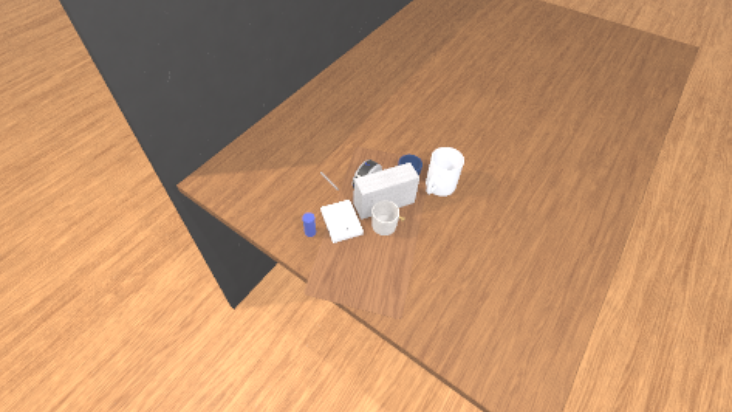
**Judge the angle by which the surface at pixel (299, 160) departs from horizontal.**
0 deg

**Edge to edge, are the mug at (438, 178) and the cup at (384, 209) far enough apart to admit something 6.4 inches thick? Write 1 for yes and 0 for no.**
0

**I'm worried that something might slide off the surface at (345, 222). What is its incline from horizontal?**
3 deg

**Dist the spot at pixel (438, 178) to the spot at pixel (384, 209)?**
6.0 inches

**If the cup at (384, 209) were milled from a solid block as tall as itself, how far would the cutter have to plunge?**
2.1 inches

